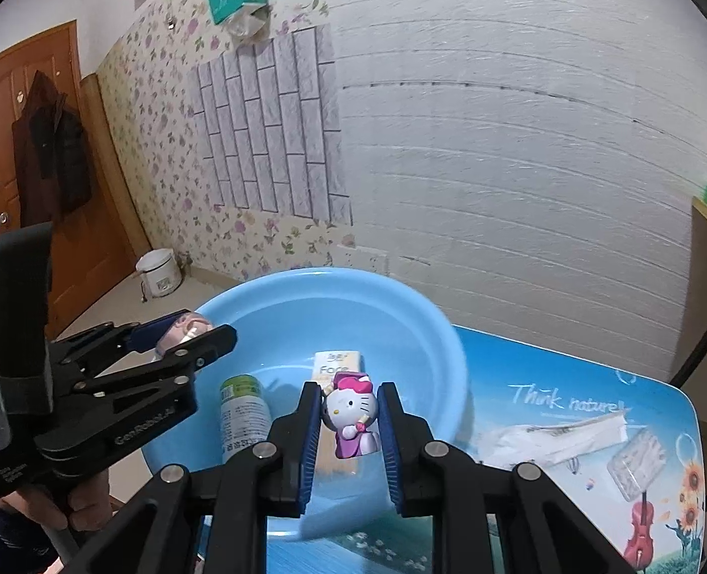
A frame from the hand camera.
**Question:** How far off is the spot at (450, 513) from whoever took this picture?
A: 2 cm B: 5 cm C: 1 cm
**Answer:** B

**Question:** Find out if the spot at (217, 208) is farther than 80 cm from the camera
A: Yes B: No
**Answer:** A

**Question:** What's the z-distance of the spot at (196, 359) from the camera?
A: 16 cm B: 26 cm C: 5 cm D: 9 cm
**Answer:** A

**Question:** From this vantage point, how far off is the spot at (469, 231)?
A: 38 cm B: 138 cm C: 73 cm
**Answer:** C

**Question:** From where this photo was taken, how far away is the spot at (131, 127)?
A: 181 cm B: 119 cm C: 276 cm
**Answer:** B

